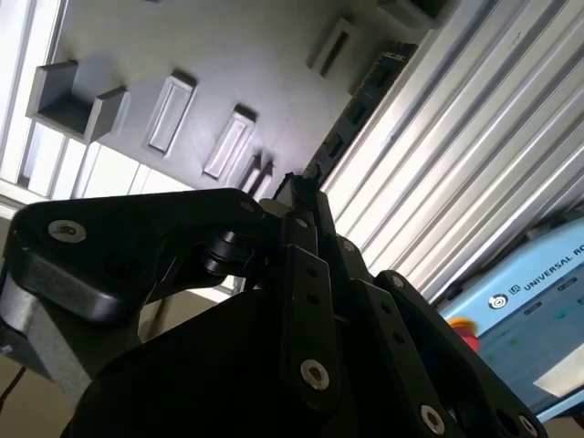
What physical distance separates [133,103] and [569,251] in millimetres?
366

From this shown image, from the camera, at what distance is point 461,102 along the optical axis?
270mm

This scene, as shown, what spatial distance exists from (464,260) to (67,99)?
1.161ft

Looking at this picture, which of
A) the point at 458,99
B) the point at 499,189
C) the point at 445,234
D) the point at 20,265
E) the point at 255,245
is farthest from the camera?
the point at 445,234

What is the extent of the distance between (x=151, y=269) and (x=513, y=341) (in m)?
0.396

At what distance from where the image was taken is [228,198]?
109 mm

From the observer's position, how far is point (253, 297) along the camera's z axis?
0.087 metres

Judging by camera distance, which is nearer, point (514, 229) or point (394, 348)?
point (394, 348)

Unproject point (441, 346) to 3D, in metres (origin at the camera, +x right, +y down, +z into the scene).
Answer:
(0.039, 0.033, 0.094)

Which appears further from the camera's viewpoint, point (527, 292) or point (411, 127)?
point (527, 292)

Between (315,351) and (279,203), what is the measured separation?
0.074 m

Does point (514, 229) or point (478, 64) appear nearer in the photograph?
point (478, 64)

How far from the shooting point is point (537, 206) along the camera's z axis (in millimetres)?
317

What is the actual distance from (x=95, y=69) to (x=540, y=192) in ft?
1.193

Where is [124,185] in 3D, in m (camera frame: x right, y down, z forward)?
(-0.135, -0.026, 0.291)

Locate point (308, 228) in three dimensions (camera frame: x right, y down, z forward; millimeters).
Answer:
(6, 3, 119)

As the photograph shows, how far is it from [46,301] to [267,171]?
0.212 m

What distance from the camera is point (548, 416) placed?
413 millimetres

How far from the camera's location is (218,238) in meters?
0.101

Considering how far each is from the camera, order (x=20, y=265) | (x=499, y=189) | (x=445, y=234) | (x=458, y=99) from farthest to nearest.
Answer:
1. (x=445, y=234)
2. (x=499, y=189)
3. (x=458, y=99)
4. (x=20, y=265)

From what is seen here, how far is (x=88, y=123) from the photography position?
22.4 cm

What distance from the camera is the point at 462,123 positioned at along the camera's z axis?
27.8 cm

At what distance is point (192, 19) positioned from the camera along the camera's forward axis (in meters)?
0.230
